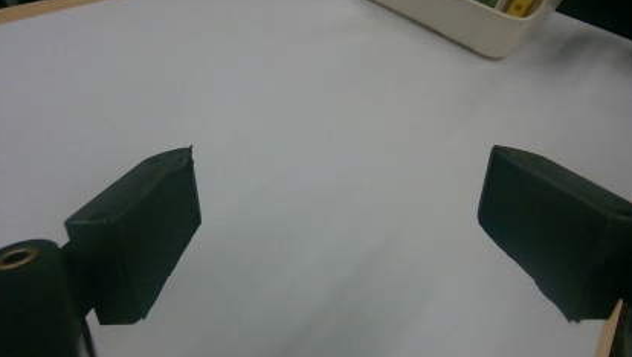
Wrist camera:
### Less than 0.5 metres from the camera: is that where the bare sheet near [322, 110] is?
yes

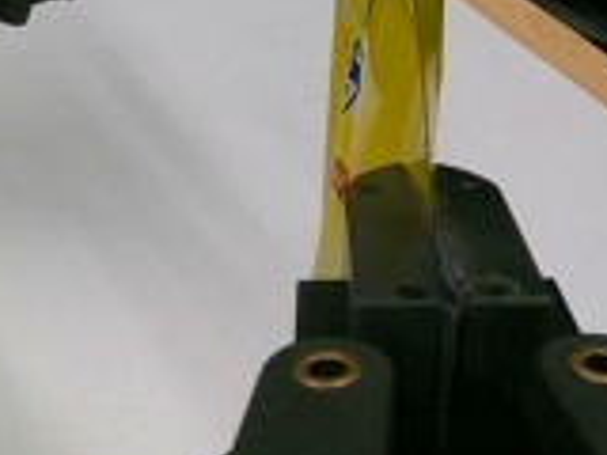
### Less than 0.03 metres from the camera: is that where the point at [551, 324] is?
no

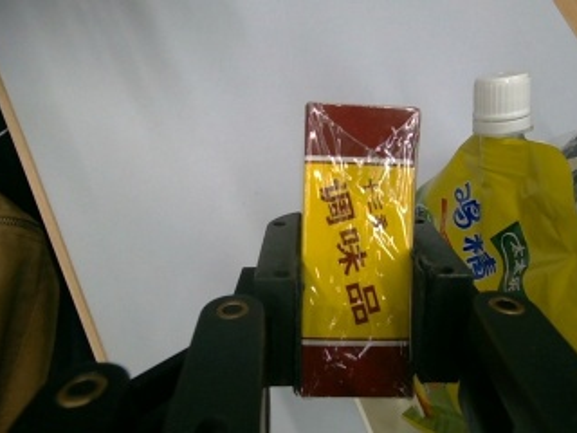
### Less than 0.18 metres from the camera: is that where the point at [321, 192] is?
yes

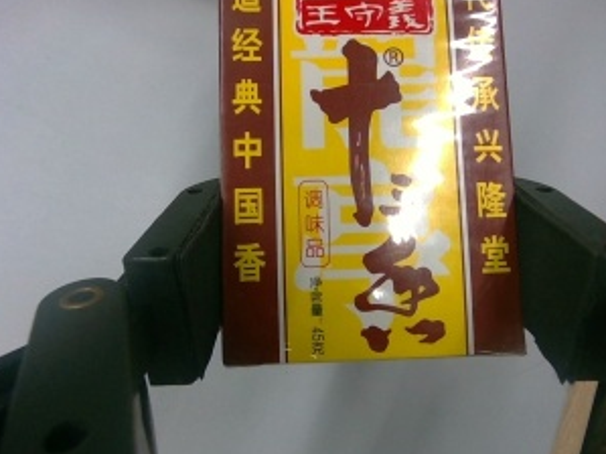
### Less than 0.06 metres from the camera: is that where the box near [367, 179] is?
no

